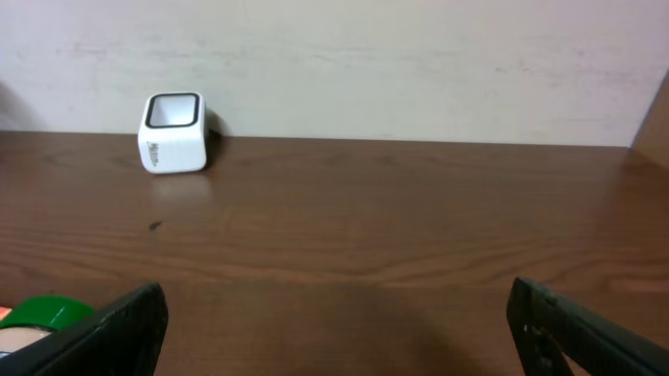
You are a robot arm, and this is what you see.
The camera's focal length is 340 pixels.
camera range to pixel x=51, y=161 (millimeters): 519
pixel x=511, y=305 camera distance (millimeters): 94
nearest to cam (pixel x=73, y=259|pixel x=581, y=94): pixel x=73, y=259
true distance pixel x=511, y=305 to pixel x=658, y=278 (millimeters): 360
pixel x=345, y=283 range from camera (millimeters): 318
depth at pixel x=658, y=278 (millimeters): 328
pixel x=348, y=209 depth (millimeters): 422
